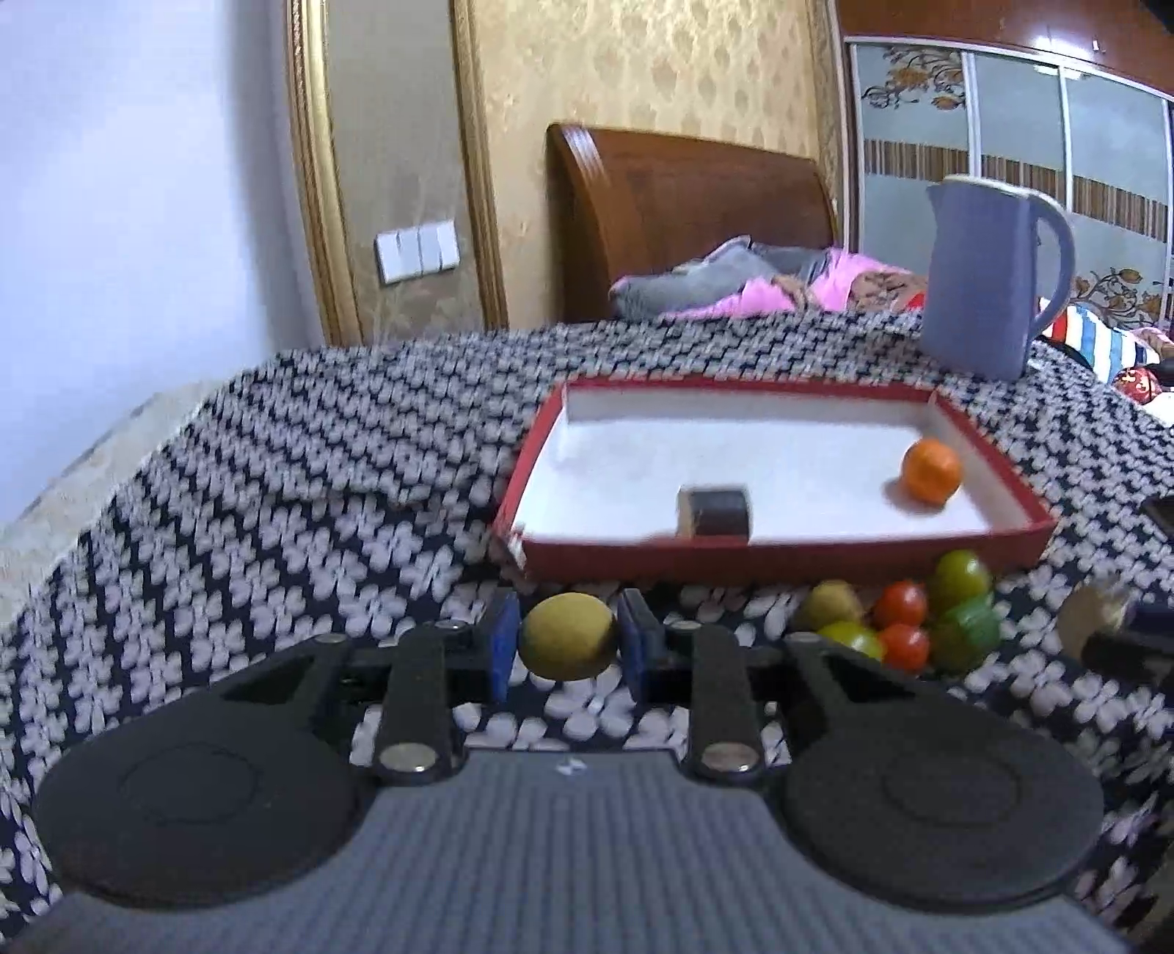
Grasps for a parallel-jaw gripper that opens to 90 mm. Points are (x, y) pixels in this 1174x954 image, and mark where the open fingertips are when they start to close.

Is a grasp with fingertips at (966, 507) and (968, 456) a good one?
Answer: No

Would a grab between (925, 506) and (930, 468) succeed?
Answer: Yes

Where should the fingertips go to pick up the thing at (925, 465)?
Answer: [[878, 472], [977, 502]]

